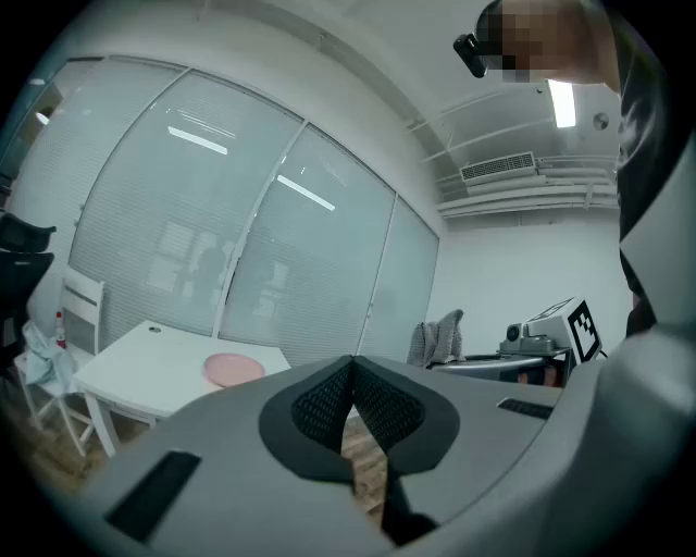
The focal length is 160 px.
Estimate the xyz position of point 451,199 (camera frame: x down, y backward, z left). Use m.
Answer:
(-1.248, -2.224, -1.618)

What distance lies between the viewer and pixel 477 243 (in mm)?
1902

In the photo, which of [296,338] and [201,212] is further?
[296,338]

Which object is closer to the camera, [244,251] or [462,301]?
[244,251]

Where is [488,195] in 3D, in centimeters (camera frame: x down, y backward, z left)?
(-101.9, -153.6, -170.6)

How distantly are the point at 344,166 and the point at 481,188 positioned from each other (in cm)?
171.8

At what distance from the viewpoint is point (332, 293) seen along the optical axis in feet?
3.89

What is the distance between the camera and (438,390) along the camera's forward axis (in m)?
0.06

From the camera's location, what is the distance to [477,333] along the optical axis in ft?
5.18

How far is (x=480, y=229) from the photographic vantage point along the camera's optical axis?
193.2 cm

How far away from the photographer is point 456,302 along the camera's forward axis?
185.6 centimetres

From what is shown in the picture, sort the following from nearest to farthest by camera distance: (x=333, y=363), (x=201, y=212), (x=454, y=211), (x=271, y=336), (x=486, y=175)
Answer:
1. (x=333, y=363)
2. (x=201, y=212)
3. (x=271, y=336)
4. (x=486, y=175)
5. (x=454, y=211)

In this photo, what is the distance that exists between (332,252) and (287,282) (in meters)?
0.38

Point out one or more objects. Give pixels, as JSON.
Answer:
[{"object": "glass wall", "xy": [143, 217]}]

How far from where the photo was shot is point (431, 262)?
2036 mm

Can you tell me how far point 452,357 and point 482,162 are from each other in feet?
7.60

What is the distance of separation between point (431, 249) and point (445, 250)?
32.8 cm

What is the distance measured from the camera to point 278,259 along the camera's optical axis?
953 mm
